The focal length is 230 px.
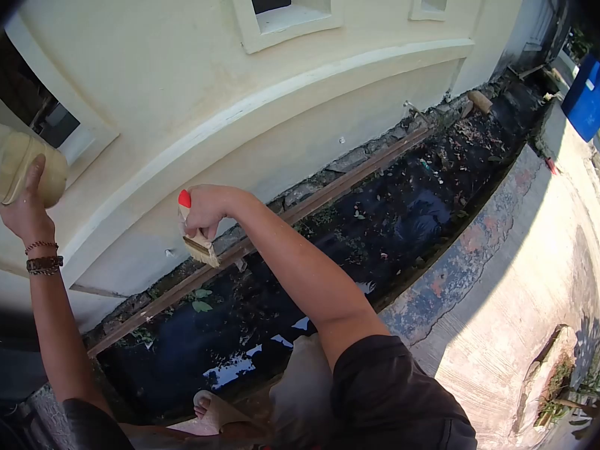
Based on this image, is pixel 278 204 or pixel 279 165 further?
pixel 278 204

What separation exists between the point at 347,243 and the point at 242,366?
68.2cm

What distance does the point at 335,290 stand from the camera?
27.3 cm

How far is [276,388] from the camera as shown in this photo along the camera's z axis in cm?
27.7

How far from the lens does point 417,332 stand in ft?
1.81

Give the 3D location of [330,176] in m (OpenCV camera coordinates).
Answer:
(0.110, -0.176, 0.824)

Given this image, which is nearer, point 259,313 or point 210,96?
point 210,96

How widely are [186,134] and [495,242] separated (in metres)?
0.97

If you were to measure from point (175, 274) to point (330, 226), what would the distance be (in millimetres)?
656

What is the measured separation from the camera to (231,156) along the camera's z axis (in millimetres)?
462

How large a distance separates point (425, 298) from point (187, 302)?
90.8cm

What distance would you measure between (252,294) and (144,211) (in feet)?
1.99

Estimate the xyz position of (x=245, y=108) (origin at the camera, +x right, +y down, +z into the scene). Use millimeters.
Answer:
(-101, -219, 385)

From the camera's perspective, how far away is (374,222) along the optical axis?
3.185 feet

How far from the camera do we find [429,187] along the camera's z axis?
100.3 centimetres

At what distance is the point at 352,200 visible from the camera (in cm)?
101.3

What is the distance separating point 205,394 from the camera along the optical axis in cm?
49.6

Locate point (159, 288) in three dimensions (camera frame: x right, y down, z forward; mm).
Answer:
(-532, 240, 735)

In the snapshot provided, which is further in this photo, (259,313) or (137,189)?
(259,313)

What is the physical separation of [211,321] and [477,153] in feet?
5.53

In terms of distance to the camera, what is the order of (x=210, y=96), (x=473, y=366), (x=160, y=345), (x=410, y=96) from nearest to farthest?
1. (x=210, y=96)
2. (x=473, y=366)
3. (x=410, y=96)
4. (x=160, y=345)

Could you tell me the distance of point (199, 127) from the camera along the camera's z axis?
0.36 metres

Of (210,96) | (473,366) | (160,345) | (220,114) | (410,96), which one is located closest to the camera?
(210,96)
